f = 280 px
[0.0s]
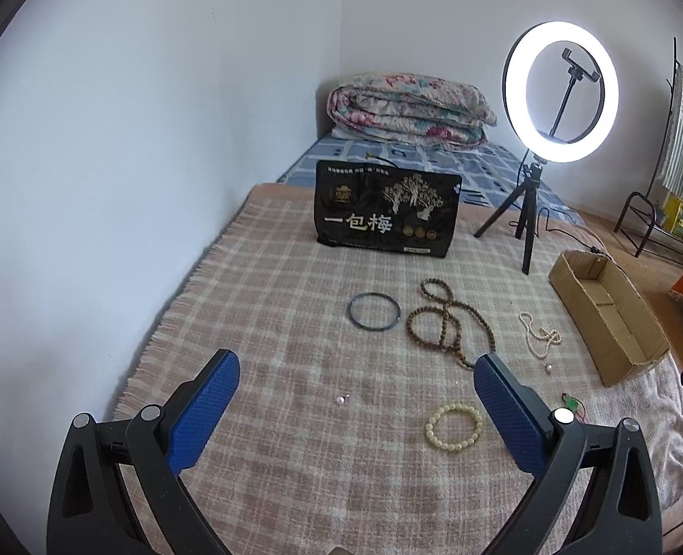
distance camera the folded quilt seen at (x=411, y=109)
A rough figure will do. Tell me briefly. 102 cm from the camera.
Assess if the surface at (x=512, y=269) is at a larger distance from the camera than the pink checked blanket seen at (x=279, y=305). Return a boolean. True
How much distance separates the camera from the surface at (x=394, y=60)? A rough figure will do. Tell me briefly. 122 cm or so.
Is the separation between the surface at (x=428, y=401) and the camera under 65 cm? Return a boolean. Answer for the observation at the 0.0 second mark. True
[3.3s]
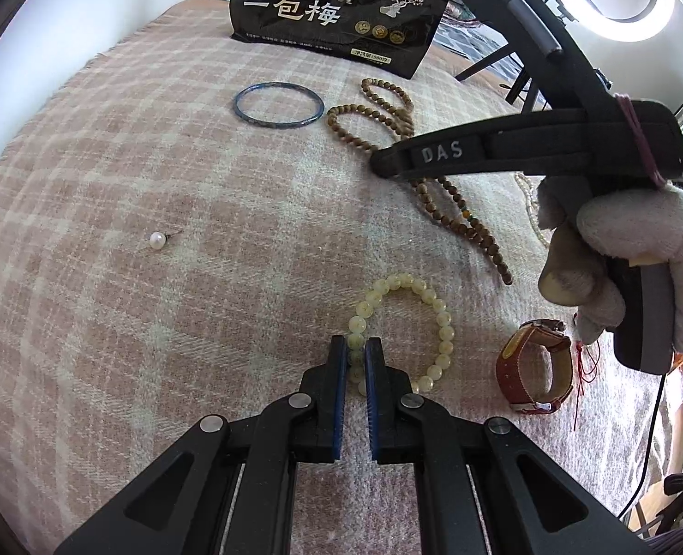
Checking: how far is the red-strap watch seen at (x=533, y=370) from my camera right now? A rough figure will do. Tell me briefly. Close to 14 cm.
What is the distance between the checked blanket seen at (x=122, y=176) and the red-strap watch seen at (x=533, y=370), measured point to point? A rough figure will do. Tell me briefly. About 28 cm, straight-line.
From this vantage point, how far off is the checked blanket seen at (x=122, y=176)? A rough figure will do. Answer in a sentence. It's about 13 cm away.
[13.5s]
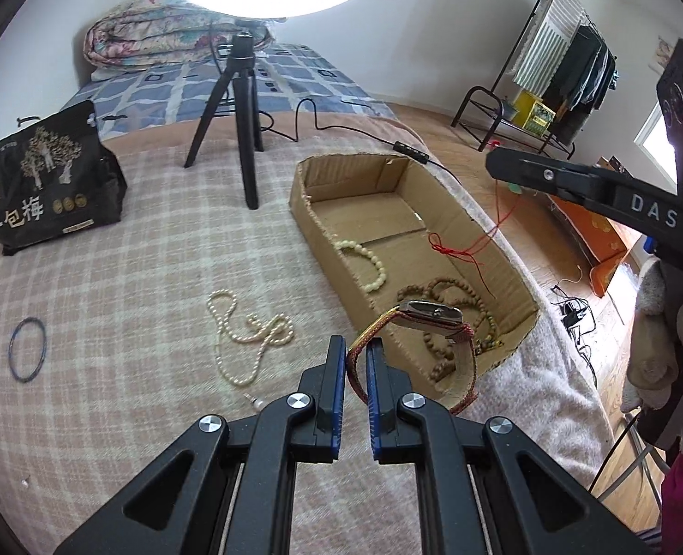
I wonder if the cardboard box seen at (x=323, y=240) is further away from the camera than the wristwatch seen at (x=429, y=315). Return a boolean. True
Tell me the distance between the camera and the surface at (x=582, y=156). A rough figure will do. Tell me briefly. Roughly 186 cm.
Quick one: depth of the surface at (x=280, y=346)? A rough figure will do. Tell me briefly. Maybe 23 cm.
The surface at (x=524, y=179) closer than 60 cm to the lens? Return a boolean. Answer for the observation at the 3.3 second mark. True
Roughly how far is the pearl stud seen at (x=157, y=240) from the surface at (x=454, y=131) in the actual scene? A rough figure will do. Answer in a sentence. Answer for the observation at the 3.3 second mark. I get 14 cm.
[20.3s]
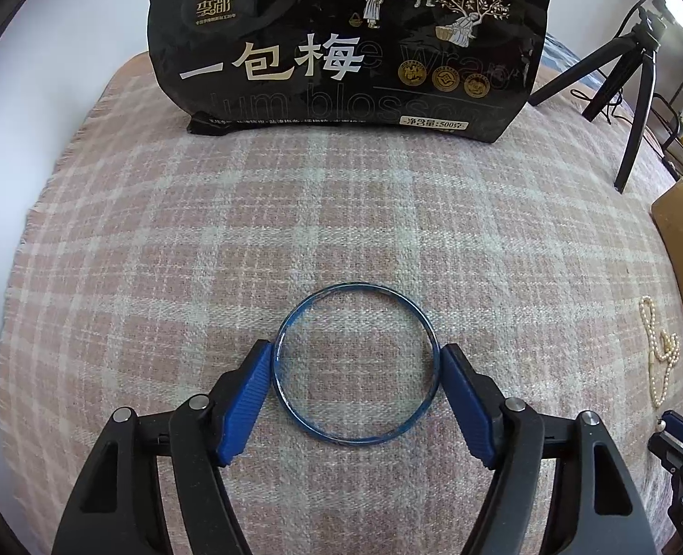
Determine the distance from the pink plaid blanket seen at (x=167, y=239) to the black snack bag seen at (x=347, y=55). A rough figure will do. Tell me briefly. Looks like 14 cm.
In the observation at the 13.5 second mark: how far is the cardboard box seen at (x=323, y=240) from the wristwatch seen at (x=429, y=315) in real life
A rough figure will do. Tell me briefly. Somewhere around 14 cm.
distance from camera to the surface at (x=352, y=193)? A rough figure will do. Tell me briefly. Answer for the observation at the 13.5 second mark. 35 cm.
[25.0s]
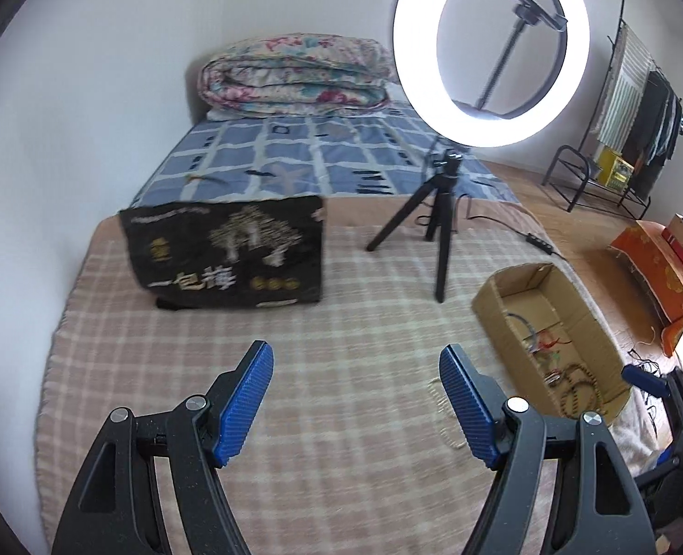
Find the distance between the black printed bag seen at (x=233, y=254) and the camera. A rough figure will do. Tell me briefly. Roughly 30 cm.
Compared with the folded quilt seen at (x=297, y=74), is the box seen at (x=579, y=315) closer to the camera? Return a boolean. True
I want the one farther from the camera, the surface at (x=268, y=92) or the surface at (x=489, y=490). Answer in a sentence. The surface at (x=268, y=92) is further.
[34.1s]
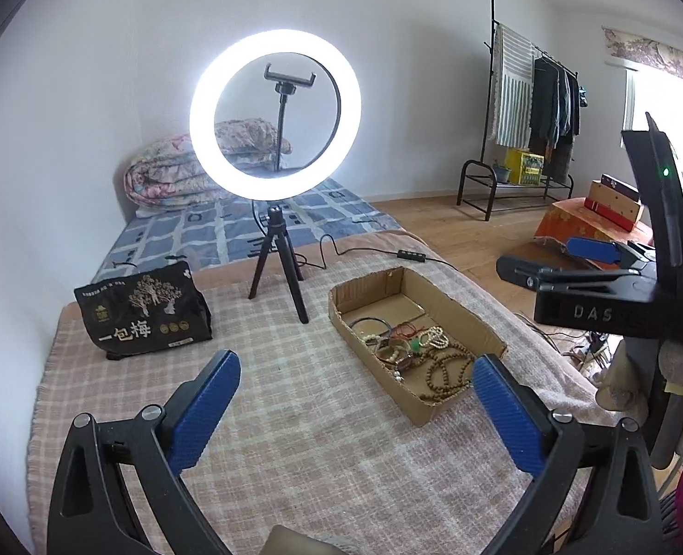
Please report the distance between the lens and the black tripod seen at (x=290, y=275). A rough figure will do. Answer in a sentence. I'd say 48 cm.
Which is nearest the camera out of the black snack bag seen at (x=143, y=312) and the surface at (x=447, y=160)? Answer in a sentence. It's the black snack bag seen at (x=143, y=312).
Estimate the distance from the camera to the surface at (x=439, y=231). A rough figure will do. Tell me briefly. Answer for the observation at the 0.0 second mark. Estimated at 44 cm.
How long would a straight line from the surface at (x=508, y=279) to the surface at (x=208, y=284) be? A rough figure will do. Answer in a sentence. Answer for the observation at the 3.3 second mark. My estimate is 17 cm.
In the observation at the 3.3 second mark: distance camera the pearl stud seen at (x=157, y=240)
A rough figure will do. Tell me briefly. Estimated at 12 cm.
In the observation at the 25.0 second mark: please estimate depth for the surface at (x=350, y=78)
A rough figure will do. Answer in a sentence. Its depth is about 83 cm.
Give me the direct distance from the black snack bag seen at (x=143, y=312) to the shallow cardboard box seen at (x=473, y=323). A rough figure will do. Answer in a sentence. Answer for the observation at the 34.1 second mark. My estimate is 53 cm.
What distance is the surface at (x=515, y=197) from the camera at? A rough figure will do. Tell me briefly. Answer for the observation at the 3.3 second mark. Approximately 21 cm.
